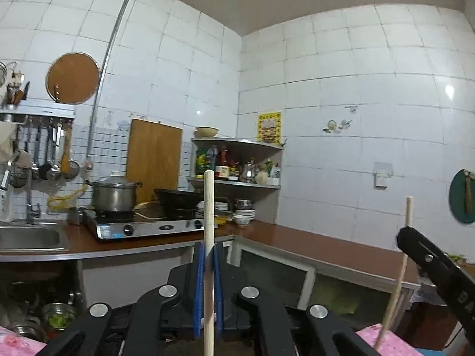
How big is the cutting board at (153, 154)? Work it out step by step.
True size ≈ 56.4 cm
Edge pixels: (150, 200), (156, 122)
Size in pixels = √((156 - 150)² + (200 - 122)²) = 78 px
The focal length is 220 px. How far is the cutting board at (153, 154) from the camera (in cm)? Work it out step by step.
Depth = focal length · true size / size in pixels = 220 · 56.4 / 78 = 159.1 cm
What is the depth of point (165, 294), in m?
0.078
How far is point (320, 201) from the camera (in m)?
1.482
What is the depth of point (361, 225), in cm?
123.6
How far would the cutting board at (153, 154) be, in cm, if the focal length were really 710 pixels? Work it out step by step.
Depth = focal length · true size / size in pixels = 710 · 56.4 / 78 = 513.4 cm
